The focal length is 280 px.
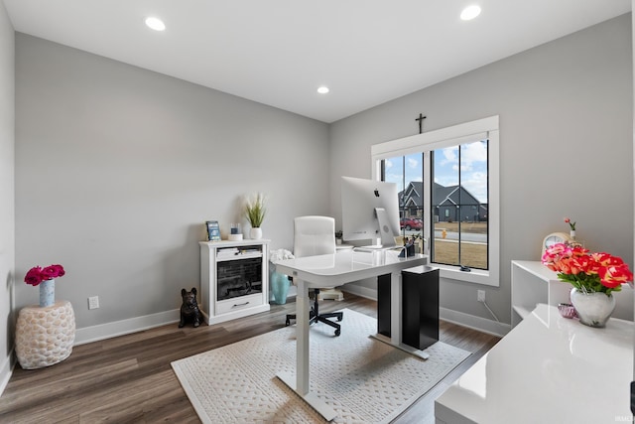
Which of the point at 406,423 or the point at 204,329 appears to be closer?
the point at 406,423

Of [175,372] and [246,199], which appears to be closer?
[175,372]

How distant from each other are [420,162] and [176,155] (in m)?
2.92

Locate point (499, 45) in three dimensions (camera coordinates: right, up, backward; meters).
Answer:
(1.64, 1.50, -2.52)

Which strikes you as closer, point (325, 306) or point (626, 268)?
point (626, 268)

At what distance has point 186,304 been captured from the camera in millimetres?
2977

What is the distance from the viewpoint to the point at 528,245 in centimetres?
259

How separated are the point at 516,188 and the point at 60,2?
405cm

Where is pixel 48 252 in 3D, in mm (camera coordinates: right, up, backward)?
(-2378, -359, -2467)

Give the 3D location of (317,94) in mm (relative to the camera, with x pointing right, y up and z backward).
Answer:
(-6, 1505, -3592)

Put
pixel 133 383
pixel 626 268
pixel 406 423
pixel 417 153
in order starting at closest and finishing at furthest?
1. pixel 626 268
2. pixel 406 423
3. pixel 133 383
4. pixel 417 153

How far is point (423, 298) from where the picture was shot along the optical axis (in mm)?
2414

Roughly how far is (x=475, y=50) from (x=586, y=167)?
54.6 inches

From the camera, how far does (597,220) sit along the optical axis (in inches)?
87.8

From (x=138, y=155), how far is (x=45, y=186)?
787 mm

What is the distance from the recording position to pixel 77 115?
8.54 ft

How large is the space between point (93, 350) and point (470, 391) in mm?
3027

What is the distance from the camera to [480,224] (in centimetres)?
301

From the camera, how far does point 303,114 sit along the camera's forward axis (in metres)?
4.29

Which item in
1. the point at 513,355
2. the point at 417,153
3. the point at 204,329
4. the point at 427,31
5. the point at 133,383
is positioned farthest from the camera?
the point at 417,153

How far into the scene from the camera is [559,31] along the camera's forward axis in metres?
2.33

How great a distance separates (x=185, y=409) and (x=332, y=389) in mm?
936

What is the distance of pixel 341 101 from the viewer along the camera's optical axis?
3.80m
